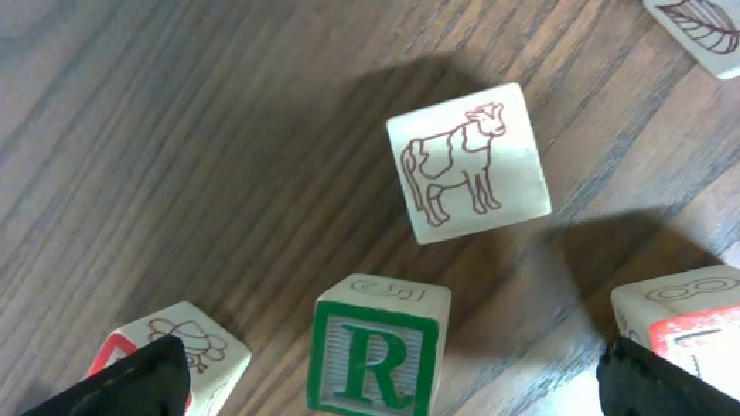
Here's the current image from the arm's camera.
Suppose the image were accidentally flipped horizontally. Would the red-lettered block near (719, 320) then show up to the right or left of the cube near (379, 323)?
left
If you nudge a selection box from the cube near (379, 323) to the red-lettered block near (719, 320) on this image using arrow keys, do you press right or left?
right
